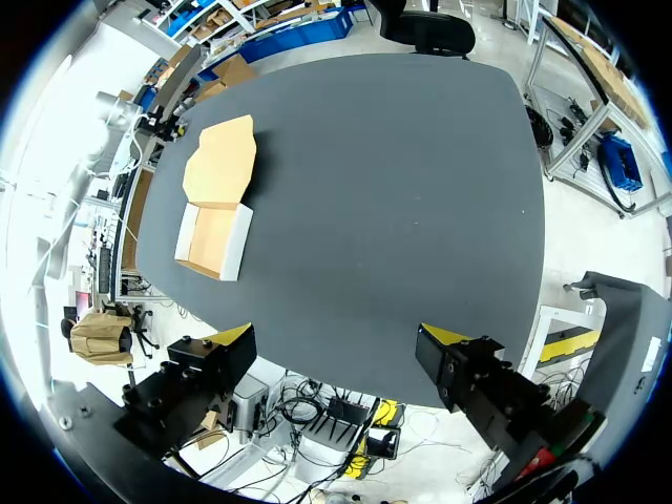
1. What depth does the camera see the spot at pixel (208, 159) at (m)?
It's 0.397 meters away.
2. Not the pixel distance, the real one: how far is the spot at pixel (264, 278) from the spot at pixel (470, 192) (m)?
The distance is about 0.364 meters.
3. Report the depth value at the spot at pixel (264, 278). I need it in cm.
37.0 centimeters, roughly.
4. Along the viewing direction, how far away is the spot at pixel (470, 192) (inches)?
I'd estimate 10.8 inches.
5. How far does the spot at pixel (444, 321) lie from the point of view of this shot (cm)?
About 26.8 centimeters.
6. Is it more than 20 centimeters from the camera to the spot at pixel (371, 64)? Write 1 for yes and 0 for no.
1
